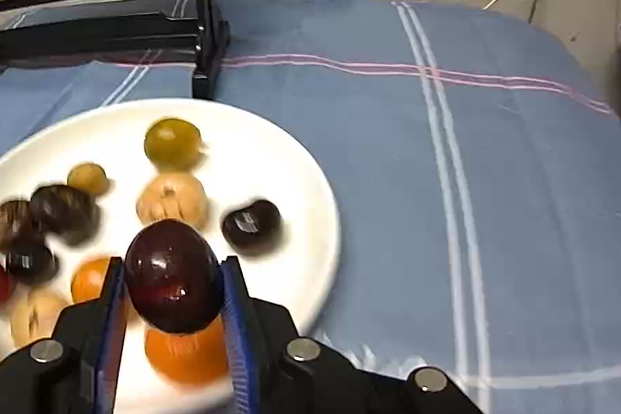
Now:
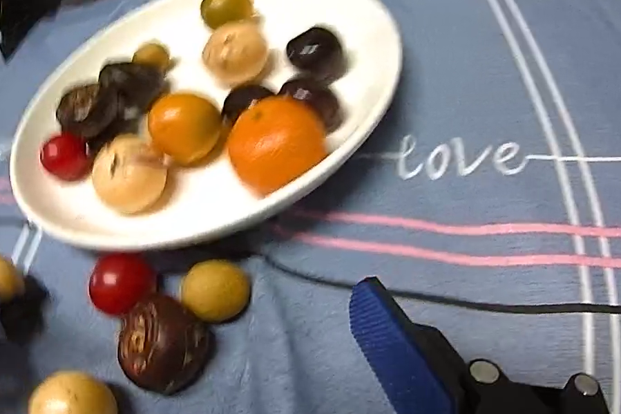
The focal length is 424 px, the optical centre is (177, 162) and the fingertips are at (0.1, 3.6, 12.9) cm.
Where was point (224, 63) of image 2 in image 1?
[158, 218]
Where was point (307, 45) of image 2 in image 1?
[244, 220]
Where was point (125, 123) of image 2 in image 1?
[50, 256]
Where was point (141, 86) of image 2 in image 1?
[72, 221]
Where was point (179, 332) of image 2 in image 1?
out of view
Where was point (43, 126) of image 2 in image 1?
out of view
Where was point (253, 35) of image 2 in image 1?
[192, 194]
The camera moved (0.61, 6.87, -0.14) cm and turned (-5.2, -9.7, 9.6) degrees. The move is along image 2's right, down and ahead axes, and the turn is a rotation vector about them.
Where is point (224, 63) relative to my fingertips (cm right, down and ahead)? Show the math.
In image 1: (158, 218)
Lens distortion: small
With the camera's turn undone = (158, 218) rotated by (5.2, 9.7, -9.6) degrees = (236, 176)
Shift in y = 176 - 63 = 113 px
Pixels from centre = 176 - 162 = 14 px
Depth = (focal length · move down - pixels from centre · move ahead) / shift = (424 · 6.87 - 14 · (-0.14)) / 113 = (2912.88 - (-1.96)) / 113 = 2914.84 / 113 = 25.8 cm
Right of the camera ≈ 2.9 cm
Down from the camera ≈ -6.2 cm
Offset = (right, down, depth) - fingertips = (2.9, -6.2, 25.8) - (0.1, 3.6, 12.9) = (2.8, -9.8, 12.9) cm
Between the fingers? no
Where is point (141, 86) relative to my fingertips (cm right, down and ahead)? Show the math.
In image 1: (72, 221)
Lens distortion: small
With the camera's turn undone = (72, 221) rotated by (5.2, 9.7, -9.6) degrees = (154, 191)
Shift in y = 191 - 86 = 105 px
Pixels from centre = 191 - 162 = 29 px
Depth = (focal length · move down - pixels from centre · move ahead) / shift = (424 · 6.87 - 29 · (-0.14)) / 105 = (2912.88 - (-4.06)) / 105 = 2916.94 / 105 = 27.8 cm
Right of the camera = (x - centre x) · depth / focal length = (141 - 177) · 27.8 / 424 = -2.4 cm
Down from the camera = (y - centre y) · depth / focal length = (86 - 162) · 27.8 / 424 = -5.0 cm
Offset = (right, down, depth) - fingertips = (-2.4, -5.0, 27.8) - (0.1, 3.6, 12.9) = (-2.5, -8.6, 14.9) cm
Between the fingers? no
